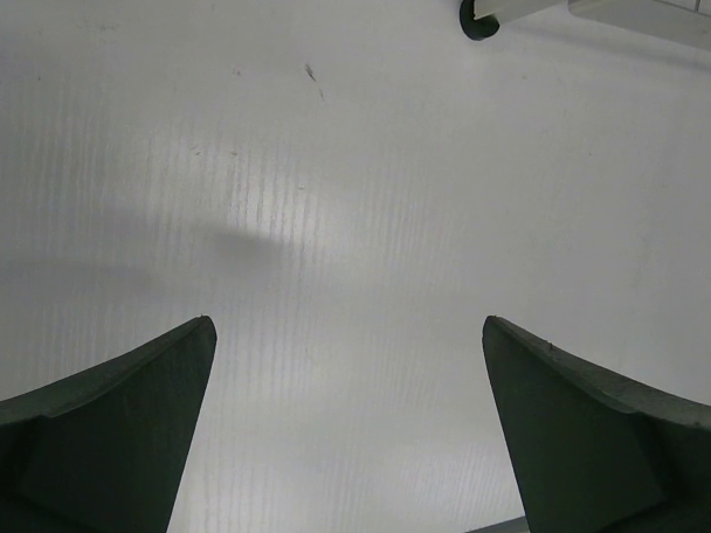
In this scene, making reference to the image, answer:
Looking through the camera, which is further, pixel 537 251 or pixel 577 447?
pixel 537 251

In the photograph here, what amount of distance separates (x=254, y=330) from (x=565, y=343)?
232 mm

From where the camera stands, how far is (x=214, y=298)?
20.6cm

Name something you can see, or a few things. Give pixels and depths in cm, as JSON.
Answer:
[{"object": "desk", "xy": [328, 163], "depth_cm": 21.9}]

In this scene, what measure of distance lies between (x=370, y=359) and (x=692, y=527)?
0.20m

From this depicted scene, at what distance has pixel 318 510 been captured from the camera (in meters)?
0.26

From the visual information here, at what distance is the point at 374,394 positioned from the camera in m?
0.26

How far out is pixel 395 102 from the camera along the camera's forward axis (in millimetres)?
229

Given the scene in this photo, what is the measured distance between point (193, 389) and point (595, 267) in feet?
0.98

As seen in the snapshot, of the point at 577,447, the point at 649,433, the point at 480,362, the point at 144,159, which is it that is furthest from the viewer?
the point at 480,362

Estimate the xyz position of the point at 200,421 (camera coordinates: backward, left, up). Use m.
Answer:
(-0.214, 0.073, -0.073)

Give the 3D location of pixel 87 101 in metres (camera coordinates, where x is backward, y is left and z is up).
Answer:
(-0.170, 0.100, 0.062)

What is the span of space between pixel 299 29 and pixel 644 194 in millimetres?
282

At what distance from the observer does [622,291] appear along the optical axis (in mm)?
353

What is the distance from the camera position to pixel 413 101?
0.23m

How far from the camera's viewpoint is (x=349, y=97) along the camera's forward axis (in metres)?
0.22

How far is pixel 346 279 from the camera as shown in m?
0.24

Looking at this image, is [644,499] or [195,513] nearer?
[644,499]
